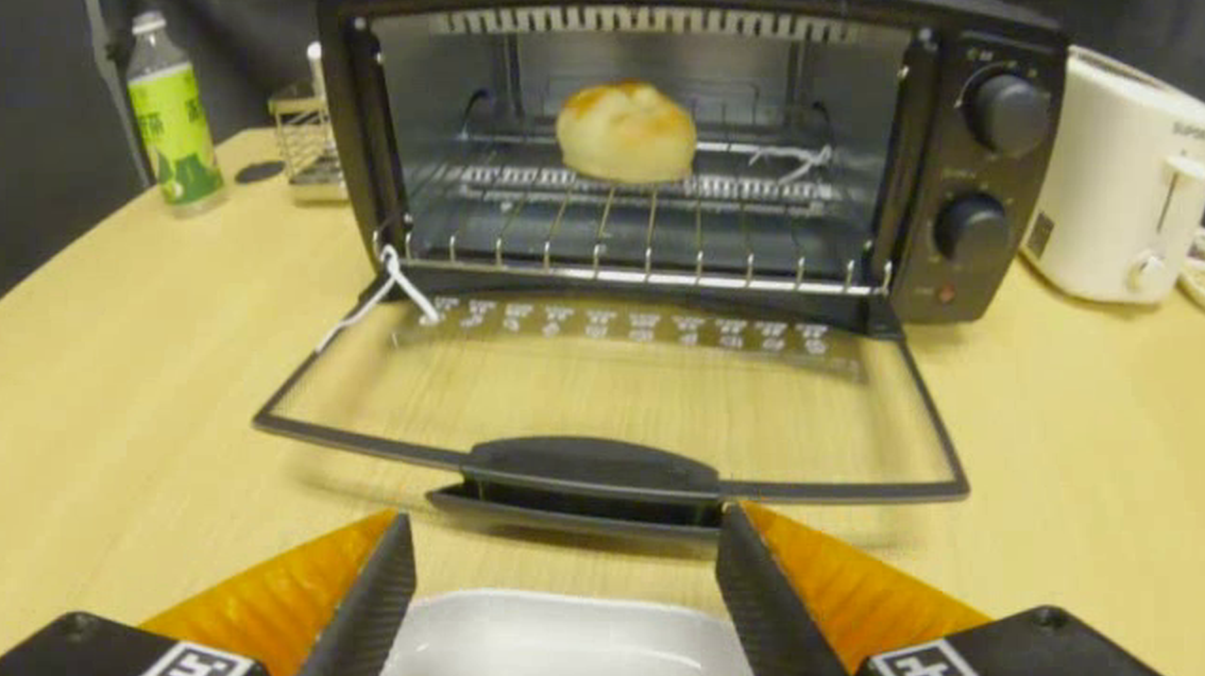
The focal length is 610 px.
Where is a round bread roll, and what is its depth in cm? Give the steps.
Pixel: (626, 131)
Endpoints: (556, 133), (695, 133)
Span in the image = 695 - 556 = 139 px
Actual span ≈ 6.8 cm
Depth = focal length · actual span / span in the image = 610 · 6.8 / 139 = 29.8 cm
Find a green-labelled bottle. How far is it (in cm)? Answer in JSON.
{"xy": [172, 114], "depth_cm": 39.5}
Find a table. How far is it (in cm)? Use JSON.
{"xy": [59, 425], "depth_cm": 21.8}
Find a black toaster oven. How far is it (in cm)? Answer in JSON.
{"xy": [966, 142], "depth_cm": 20.9}
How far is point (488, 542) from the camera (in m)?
0.18
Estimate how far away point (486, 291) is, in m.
0.31
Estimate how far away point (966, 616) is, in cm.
7.5
